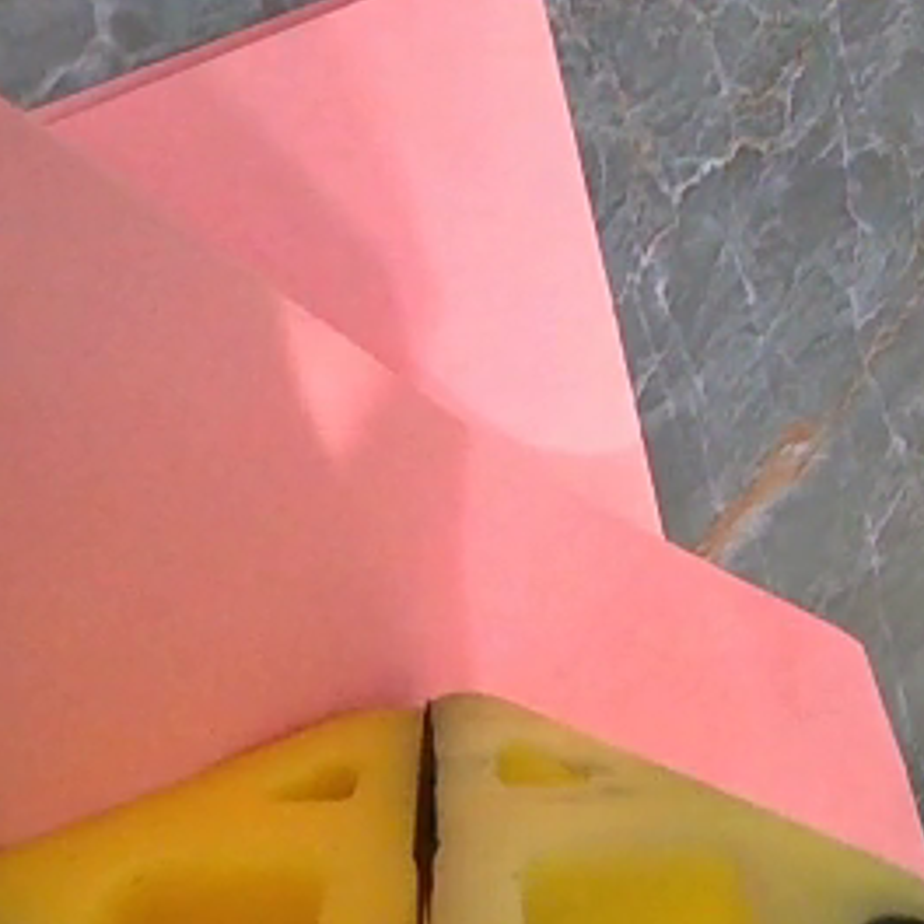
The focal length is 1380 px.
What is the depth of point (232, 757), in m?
0.082
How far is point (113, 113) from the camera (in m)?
0.080
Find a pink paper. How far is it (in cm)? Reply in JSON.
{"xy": [47, 505], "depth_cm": 7.3}
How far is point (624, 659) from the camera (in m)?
0.110
